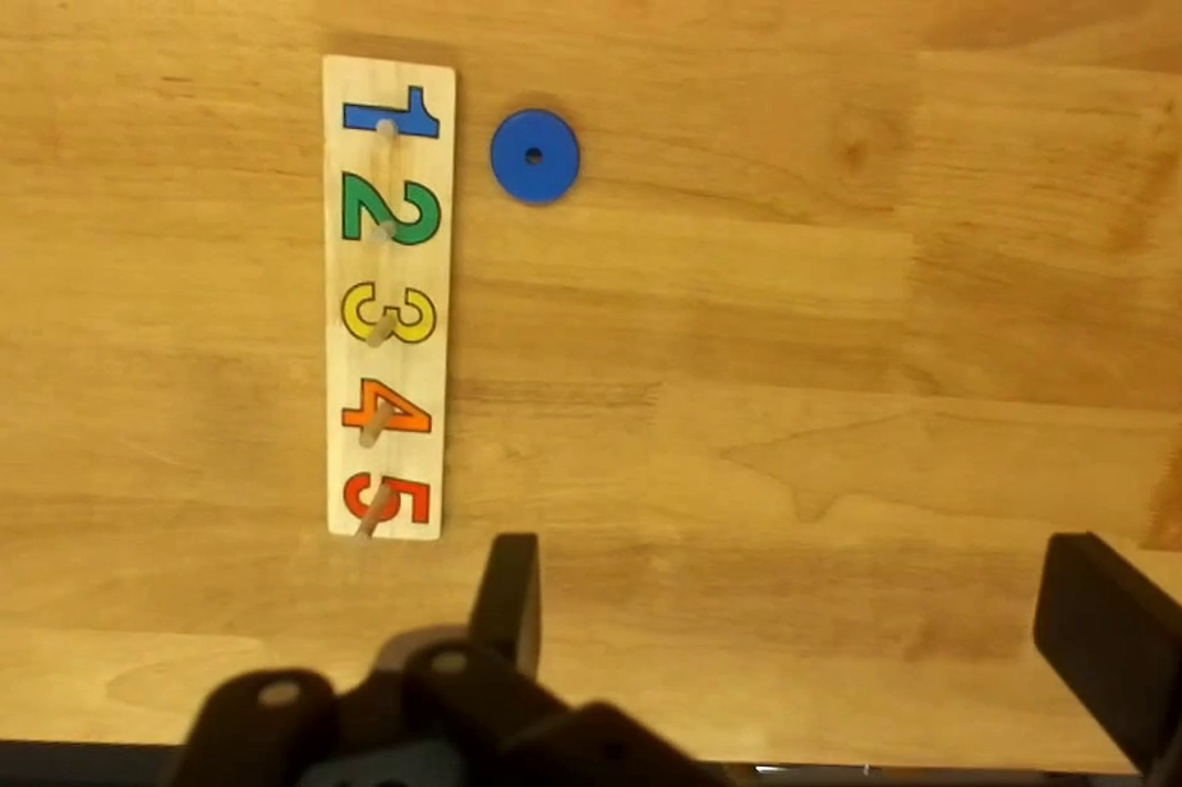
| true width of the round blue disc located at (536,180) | 1.6 inches |
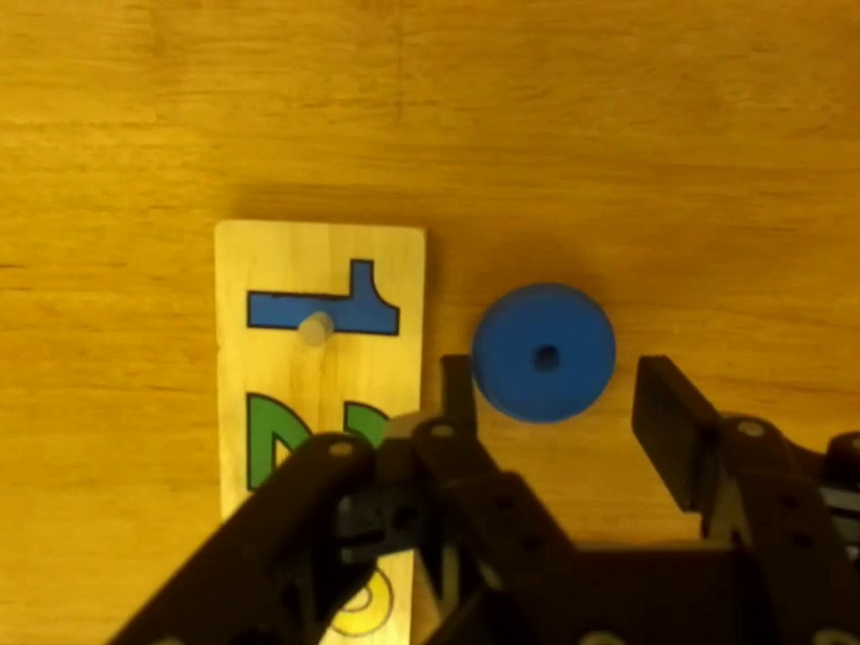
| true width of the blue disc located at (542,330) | 1.4 inches |
